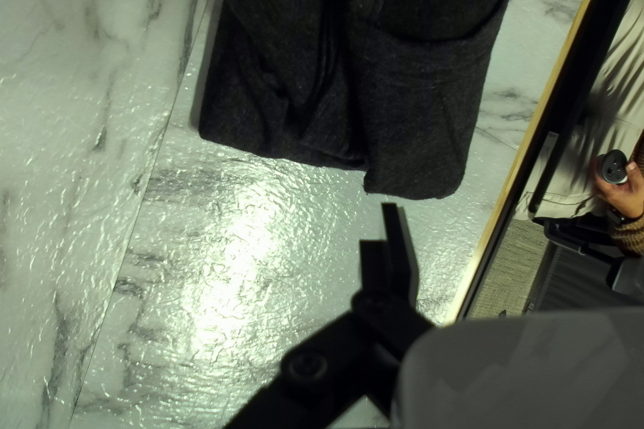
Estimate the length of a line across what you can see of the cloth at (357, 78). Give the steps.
Actual size ≈ 17.2 cm
Opposite edges: (214, 47), (478, 105)
Size in pixels = √((478 − 214)² + (105 − 47)²) = 270 px
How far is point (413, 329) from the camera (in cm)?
9.8
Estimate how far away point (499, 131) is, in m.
0.40
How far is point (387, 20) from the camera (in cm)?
23.1
